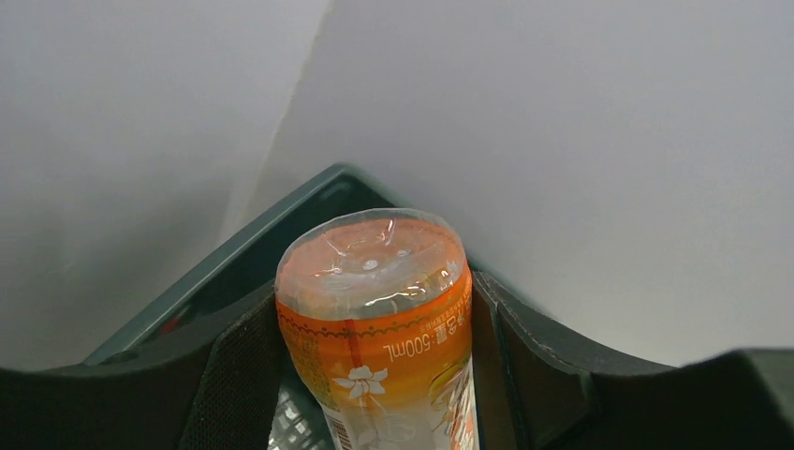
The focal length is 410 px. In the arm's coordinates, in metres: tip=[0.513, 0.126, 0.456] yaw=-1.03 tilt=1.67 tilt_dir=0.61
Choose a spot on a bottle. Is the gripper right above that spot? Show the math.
Bottle: pixel (373, 277)
Where the gripper would land: (380, 280)
Offset right in the picture ~ -0.016 m
Offset up in the picture ~ -0.023 m
Picture right, in the arm's axes = (cos(yaw), sin(yaw)) = (cos(-1.03), sin(-1.03)) = (0.515, -0.857)
Picture up, in the arm's axes = (-sin(yaw), cos(yaw)) = (0.857, 0.515)
Move = offset right * picture right + offset up * picture up = -0.016 * (0.515, -0.857) + (-0.023) * (0.857, 0.515) = (-0.028, 0.002) m
Target = tip + move = (0.513, 0.126) + (-0.028, 0.002) = (0.485, 0.128) m
Length of the move = sqrt((-0.028)**2 + 0.002**2) = 0.028 m
Lined up (within 0.02 m)? 0.028 >= 0.02, so no
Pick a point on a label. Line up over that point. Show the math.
Label: pixel (384, 366)
Where the gripper would land: (380, 280)
Offset right in the picture ~ -0.006 m
Offset up in the picture ~ -0.042 m
Picture right, in the arm's axes = (cos(yaw), sin(yaw)) = (cos(-1.03), sin(-1.03)) = (0.515, -0.857)
Picture up, in the arm's axes = (-sin(yaw), cos(yaw)) = (0.857, 0.515)
Move = offset right * picture right + offset up * picture up = -0.006 * (0.515, -0.857) + (-0.042) * (0.857, 0.515) = (-0.039, -0.016) m
Target = tip + move = (0.513, 0.126) + (-0.039, -0.016) = (0.474, 0.110) m
Length of the move = sqrt((-0.039)**2 + (-0.016)**2) = 0.042 m
Lined up already (within 0.02 m)? 0.042 >= 0.02, so no
